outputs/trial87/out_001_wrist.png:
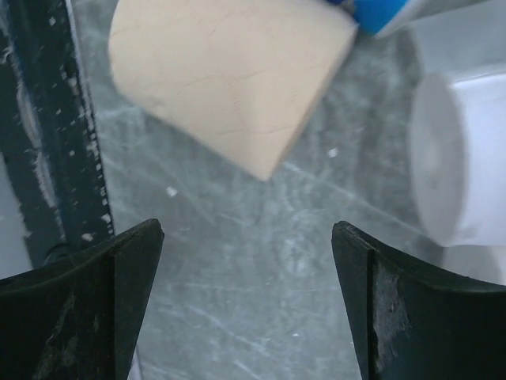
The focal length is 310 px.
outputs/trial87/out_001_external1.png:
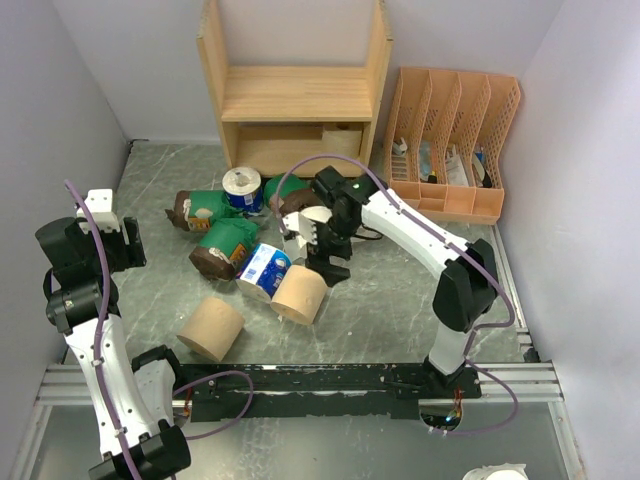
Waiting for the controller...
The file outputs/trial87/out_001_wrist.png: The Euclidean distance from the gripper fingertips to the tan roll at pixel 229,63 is 0.08 m.
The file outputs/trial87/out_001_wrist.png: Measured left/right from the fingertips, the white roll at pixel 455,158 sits 0.11 m to the right.
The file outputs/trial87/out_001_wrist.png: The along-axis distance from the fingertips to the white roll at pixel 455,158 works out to 0.03 m.
